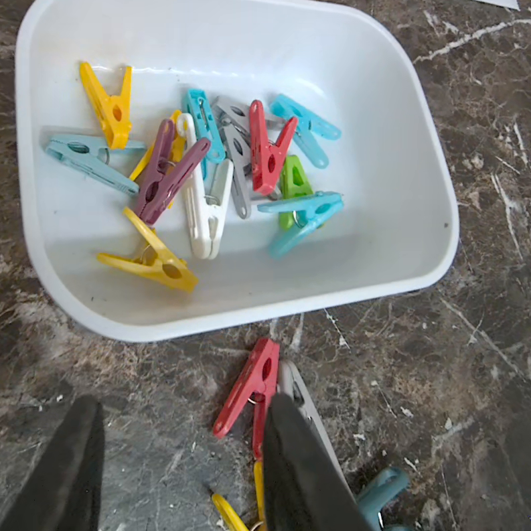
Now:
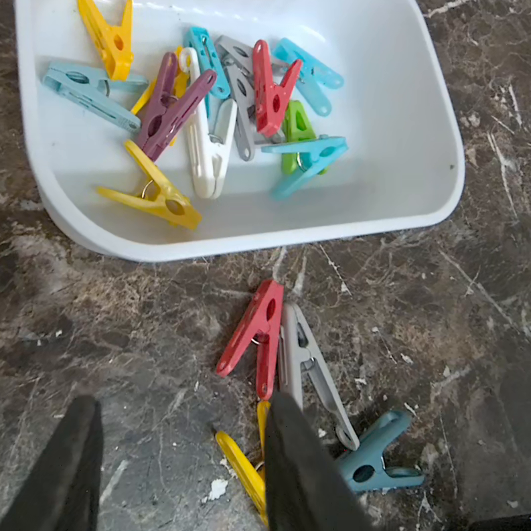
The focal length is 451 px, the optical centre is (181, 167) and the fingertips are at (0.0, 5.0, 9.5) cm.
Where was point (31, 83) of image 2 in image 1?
[29, 159]
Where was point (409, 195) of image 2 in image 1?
[404, 251]
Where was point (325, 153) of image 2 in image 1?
[321, 210]
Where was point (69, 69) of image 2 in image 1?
[70, 140]
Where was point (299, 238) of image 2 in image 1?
[294, 301]
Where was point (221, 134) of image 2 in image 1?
[218, 195]
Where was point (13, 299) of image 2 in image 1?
[16, 366]
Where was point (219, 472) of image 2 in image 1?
out of view
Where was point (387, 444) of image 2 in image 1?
[386, 501]
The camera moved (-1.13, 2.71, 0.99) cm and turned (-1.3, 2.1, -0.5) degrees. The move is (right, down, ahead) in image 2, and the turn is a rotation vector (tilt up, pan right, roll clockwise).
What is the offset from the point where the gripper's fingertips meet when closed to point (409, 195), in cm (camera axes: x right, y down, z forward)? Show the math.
Match in image 1: (404, 251)
Lens distortion: small, but non-square pixels can throw off triangulation
Depth ≈ 27.3 cm
Right of the camera = (x - centre x) × depth / focal length = (409 - 181) × 27.3 / 451 = 13.8 cm
Down from the camera = (y - centre y) × depth / focal length = (195 - 167) × 27.3 / 451 = 1.7 cm
From the fingertips = (right, down, depth) - fingertips = (13.8, 1.7, 27.3) - (0.0, 5.0, 9.5) = (13.8, -3.3, 17.8) cm
Between the fingers? no
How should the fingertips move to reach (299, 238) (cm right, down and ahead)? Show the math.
Match in image 1: (294, 301)
Lens distortion: small, but non-square pixels can throw off triangulation
Depth ≈ 19.5 cm
Right of the camera ≈ 5.1 cm
Down from the camera ≈ 2.9 cm
From the fingertips = (right, down, depth) - fingertips = (5.1, 2.9, 19.5) - (0.0, 5.0, 9.5) = (5.1, -2.1, 10.0) cm
Between the fingers? no
